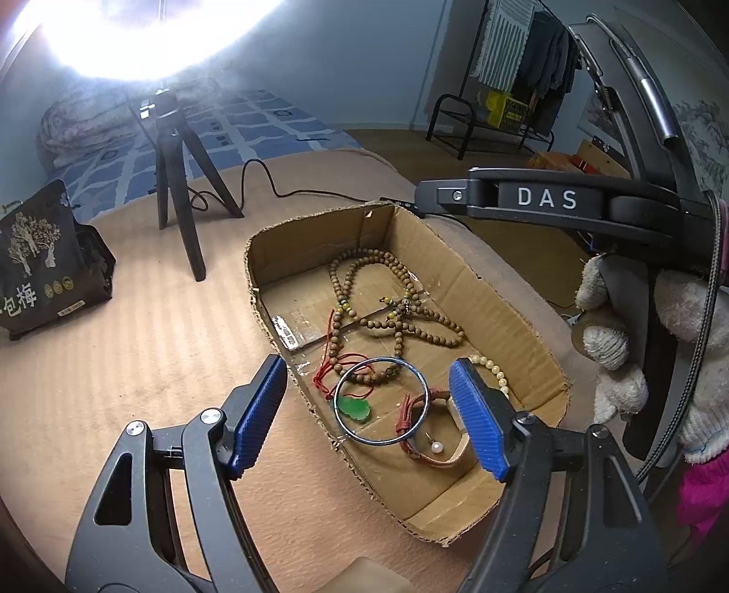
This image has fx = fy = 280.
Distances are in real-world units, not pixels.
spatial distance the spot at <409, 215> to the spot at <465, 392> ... 22 cm.
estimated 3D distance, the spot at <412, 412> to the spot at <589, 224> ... 17 cm.
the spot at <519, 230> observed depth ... 111 cm.
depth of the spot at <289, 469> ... 16 cm.
